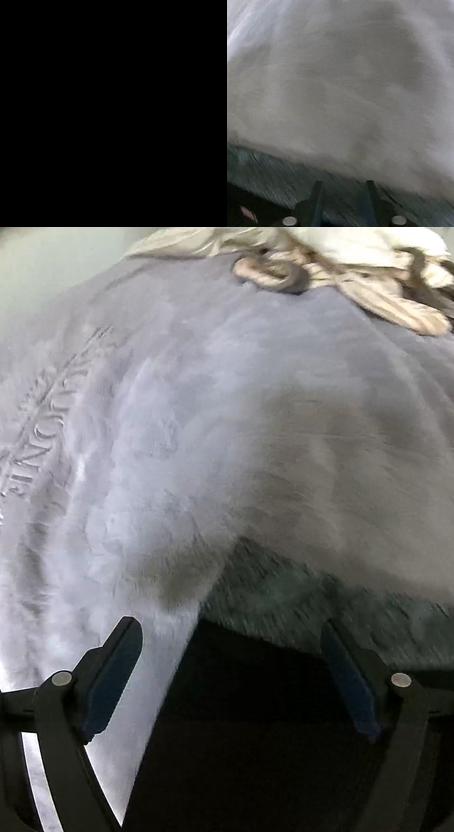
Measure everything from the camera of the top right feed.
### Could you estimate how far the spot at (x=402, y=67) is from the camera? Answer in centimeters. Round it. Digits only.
15

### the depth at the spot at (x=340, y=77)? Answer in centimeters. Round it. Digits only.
17

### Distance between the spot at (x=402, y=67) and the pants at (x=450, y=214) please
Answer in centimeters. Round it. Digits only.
13

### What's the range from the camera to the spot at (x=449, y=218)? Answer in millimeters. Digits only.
95

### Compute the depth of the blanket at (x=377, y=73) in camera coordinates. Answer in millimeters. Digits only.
157

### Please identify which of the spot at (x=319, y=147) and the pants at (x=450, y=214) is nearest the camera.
pants at (x=450, y=214)

